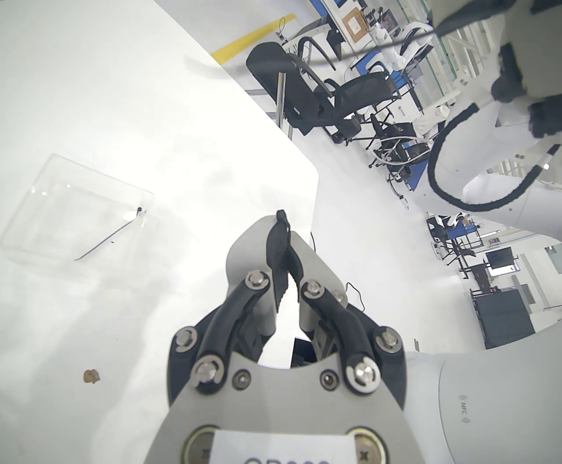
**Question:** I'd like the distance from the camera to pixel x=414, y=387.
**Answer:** In this image, the depth of pixel x=414, y=387 is roughly 35.2 cm.

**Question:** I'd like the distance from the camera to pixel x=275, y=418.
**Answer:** In this image, the depth of pixel x=275, y=418 is roughly 5.1 cm.

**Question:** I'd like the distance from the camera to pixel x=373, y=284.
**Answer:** In this image, the depth of pixel x=373, y=284 is roughly 218.5 cm.

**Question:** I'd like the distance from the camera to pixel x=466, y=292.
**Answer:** In this image, the depth of pixel x=466, y=292 is roughly 459.8 cm.

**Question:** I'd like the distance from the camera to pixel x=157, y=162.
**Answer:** In this image, the depth of pixel x=157, y=162 is roughly 28.2 cm.

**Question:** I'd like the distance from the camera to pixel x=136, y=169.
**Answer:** In this image, the depth of pixel x=136, y=169 is roughly 26.0 cm.

